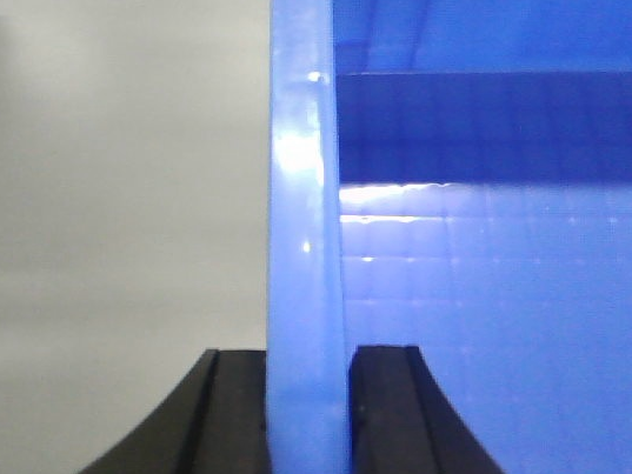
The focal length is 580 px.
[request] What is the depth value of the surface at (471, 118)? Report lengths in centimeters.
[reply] Around 32.2 centimeters.
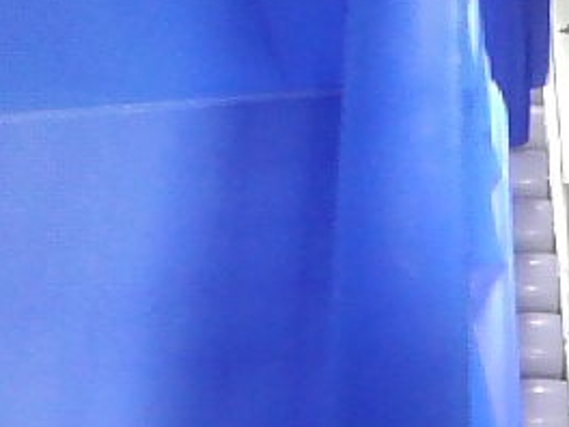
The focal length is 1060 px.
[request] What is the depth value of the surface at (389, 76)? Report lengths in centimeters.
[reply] Around 15.1 centimeters.
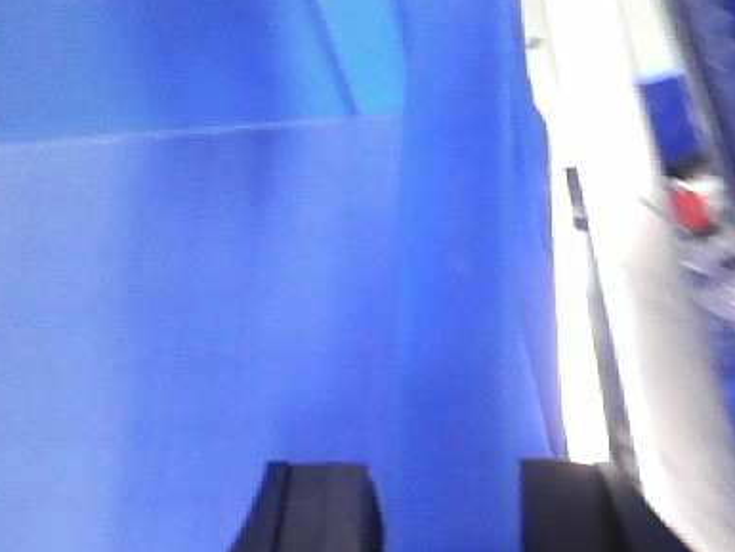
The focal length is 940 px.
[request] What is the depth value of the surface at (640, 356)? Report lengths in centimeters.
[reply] Around 37.1 centimeters.
